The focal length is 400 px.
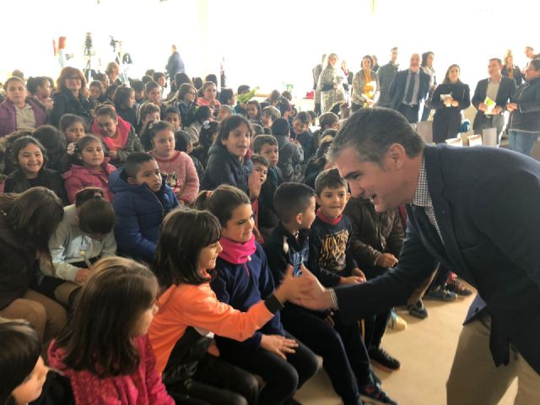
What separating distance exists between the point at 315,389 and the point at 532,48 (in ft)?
26.8

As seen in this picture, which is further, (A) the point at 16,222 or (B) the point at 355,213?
(B) the point at 355,213

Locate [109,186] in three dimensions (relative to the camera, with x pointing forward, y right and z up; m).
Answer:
(2.65, -1.05, 0.10)

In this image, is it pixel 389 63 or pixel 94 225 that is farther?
pixel 389 63

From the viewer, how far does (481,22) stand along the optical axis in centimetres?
891

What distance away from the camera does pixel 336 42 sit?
10984mm

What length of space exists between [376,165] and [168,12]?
39.0 ft

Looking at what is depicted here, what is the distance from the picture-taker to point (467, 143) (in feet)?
14.4

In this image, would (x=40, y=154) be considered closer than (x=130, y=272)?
No

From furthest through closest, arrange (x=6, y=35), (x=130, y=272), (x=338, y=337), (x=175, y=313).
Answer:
(x=6, y=35) → (x=338, y=337) → (x=175, y=313) → (x=130, y=272)

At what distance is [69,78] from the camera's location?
4168 mm

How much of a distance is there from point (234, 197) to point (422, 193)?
904 mm

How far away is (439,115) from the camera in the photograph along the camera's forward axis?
5.89 metres

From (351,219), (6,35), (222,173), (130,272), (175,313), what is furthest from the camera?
(6,35)

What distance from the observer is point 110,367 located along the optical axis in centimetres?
114

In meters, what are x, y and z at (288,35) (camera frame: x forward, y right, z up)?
(11.57, 0.52, 4.79)

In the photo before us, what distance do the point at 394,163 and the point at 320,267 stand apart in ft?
3.81

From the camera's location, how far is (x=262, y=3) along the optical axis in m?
11.6

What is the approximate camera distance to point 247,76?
40.4 ft

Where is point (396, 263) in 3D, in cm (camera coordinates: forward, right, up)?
(233, 73, -35)

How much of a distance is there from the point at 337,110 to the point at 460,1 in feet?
13.9

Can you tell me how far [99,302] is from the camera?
1.16 m

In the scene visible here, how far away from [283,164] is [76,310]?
299cm
